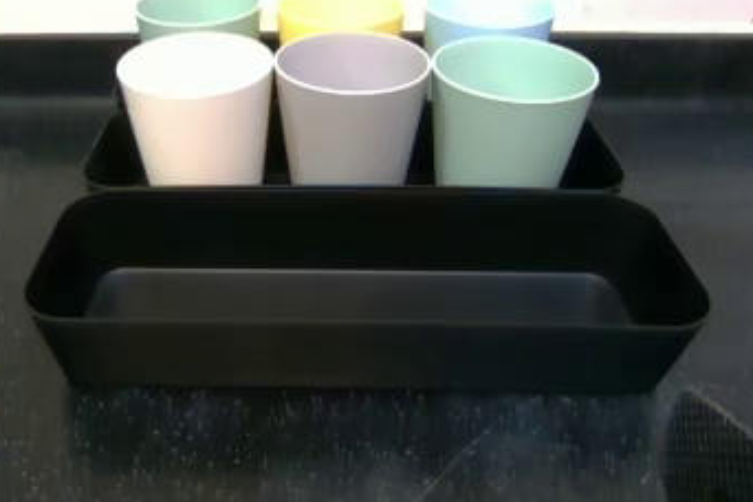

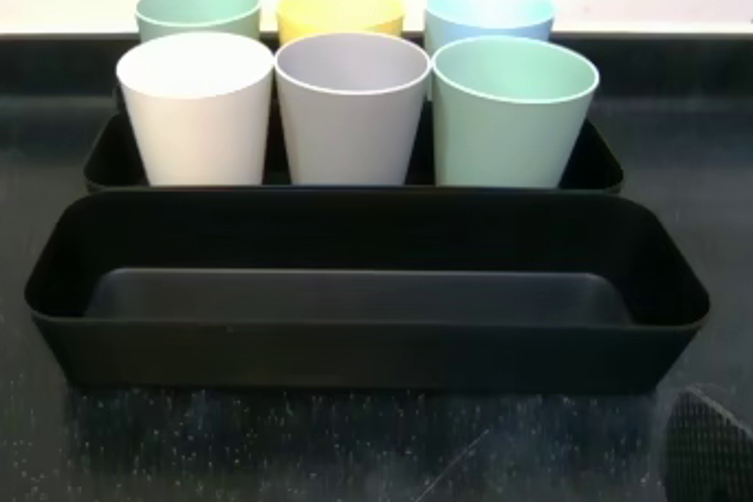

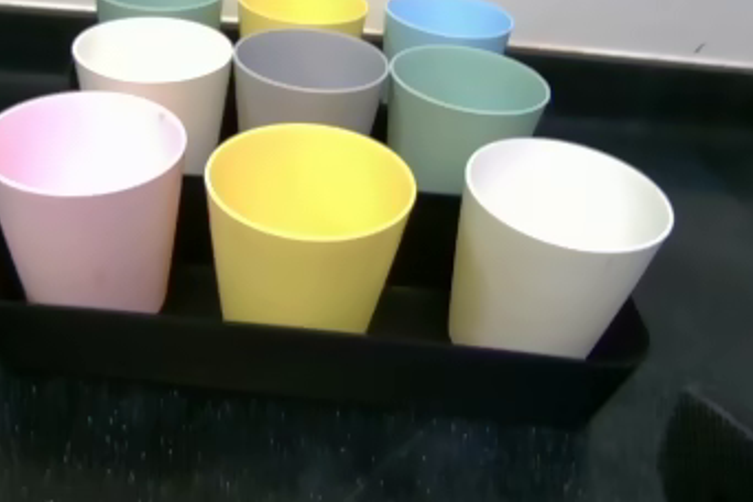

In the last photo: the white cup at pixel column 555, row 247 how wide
About 0.066 m across.
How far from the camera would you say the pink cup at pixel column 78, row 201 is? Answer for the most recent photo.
Depth: 0.242 m.
